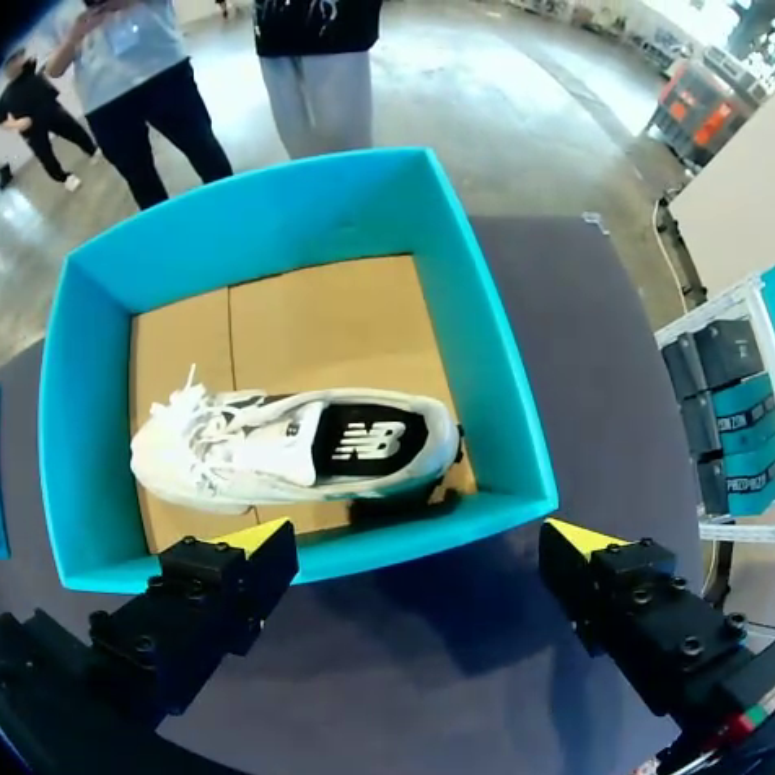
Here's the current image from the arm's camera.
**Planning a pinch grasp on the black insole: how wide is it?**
4.4 cm.

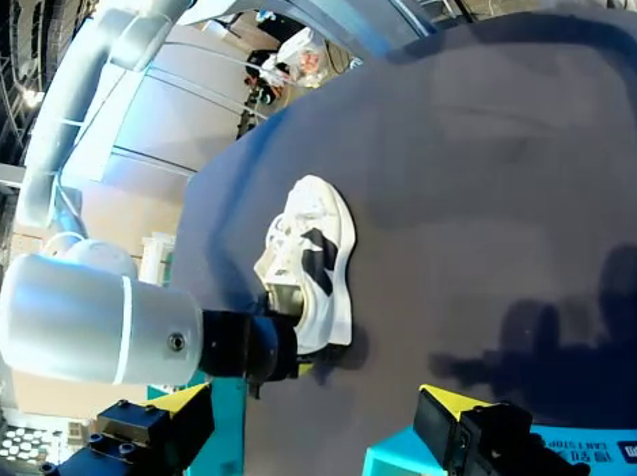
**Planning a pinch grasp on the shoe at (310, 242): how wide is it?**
13.1 cm.

